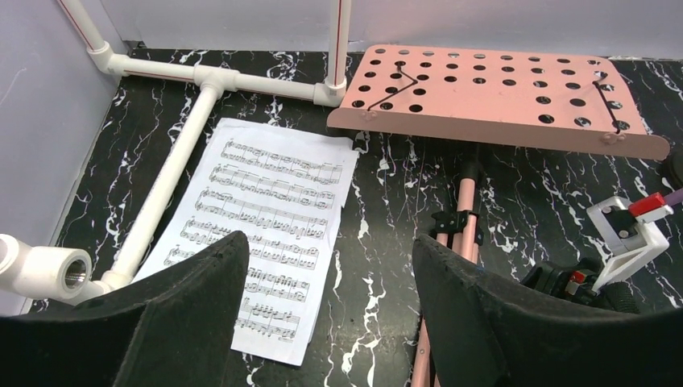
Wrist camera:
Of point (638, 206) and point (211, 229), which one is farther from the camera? point (211, 229)
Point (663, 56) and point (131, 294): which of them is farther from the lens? point (663, 56)
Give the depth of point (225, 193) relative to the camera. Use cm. 46.8 cm
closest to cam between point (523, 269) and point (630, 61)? point (523, 269)
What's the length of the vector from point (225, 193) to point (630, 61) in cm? 79.4 cm
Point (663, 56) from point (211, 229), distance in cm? 92.2 cm
